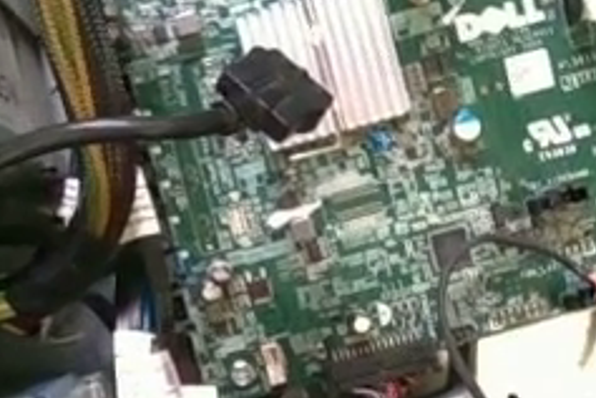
The black plug is roughly one inch across.
In this image, the depth of the black plug is roughly nine inches.
